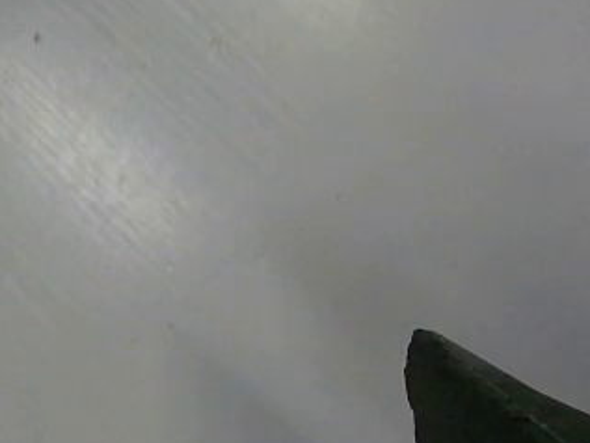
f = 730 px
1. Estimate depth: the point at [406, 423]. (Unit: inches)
Approximately 9.5 inches
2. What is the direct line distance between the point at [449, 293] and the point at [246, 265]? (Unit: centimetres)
Approximately 6.5 centimetres
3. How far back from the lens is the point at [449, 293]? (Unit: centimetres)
Approximately 23.4 centimetres
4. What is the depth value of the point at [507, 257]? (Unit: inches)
Approximately 9.1 inches
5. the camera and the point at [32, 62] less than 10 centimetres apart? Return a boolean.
False
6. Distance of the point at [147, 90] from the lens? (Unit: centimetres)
Approximately 24.1 centimetres
